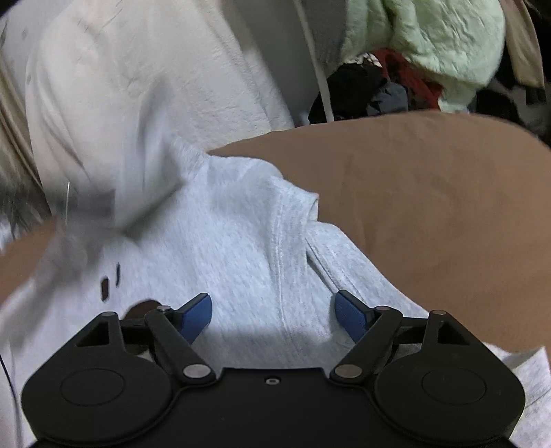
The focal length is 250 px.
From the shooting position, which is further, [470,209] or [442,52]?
[442,52]

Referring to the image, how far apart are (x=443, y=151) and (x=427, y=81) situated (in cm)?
55.3

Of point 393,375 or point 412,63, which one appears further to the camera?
point 412,63

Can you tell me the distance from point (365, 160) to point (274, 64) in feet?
1.748

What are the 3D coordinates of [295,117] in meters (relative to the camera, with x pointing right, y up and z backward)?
(0.069, 0.353, -0.703)

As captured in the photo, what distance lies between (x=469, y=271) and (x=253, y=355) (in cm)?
13.9

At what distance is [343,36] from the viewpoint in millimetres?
438

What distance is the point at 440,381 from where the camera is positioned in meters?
0.045

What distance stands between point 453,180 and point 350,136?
0.128 m

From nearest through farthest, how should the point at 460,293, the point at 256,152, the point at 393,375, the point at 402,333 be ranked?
the point at 393,375, the point at 402,333, the point at 460,293, the point at 256,152

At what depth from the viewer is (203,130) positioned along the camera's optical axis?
51.6 cm

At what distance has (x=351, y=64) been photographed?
54.8 centimetres

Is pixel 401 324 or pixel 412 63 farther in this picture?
pixel 412 63

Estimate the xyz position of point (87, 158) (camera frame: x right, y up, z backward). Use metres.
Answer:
(-0.471, 0.198, -0.503)

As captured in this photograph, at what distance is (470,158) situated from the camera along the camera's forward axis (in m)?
0.192

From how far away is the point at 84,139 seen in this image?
481mm

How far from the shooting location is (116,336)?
67 millimetres

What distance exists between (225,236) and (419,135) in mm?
237

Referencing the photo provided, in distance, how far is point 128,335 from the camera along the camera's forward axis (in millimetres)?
79

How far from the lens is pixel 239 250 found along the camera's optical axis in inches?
7.08

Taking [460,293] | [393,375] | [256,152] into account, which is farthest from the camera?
[256,152]

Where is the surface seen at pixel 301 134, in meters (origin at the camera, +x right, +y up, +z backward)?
(0.035, 0.123, -0.292)

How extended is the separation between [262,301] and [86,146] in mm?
635
